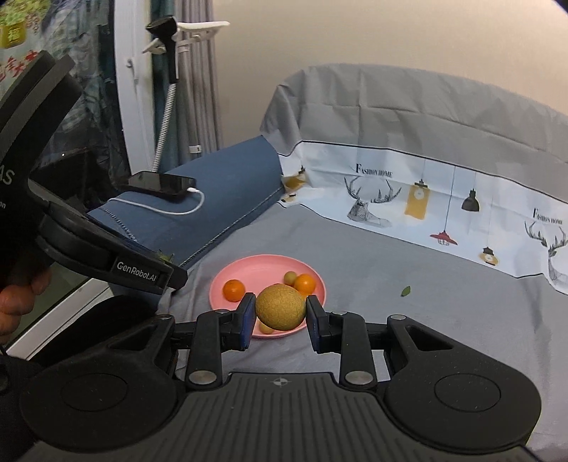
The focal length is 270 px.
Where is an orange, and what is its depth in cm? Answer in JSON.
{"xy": [233, 289], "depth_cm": 44.2}
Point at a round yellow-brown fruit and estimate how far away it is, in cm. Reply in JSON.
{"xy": [280, 307], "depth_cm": 13.1}
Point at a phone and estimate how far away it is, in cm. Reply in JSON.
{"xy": [168, 186], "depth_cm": 47.4}
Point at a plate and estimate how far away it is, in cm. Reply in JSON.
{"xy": [257, 272], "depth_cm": 51.3}
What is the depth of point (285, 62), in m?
0.883
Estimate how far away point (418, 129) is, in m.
0.646
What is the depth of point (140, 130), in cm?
104.1
